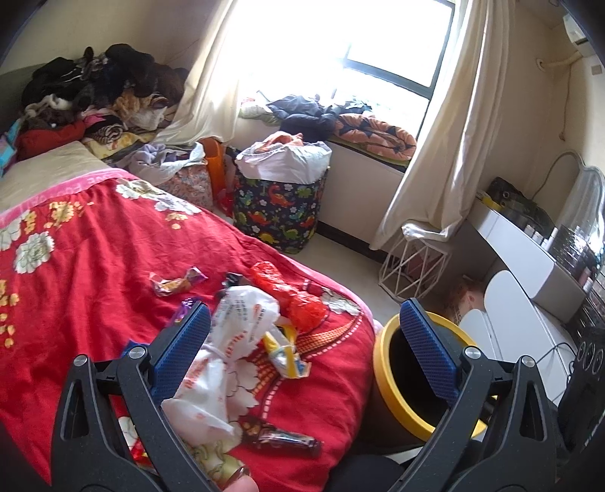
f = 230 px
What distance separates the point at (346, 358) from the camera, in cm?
Maybe 29.0 cm.

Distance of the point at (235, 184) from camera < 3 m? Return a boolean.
True

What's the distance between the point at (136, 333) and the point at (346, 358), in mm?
Looks like 274 mm.

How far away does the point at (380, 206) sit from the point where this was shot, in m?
Close to 1.449 m.

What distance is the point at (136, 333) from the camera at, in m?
0.204 m or so.

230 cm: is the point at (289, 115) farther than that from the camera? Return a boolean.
False

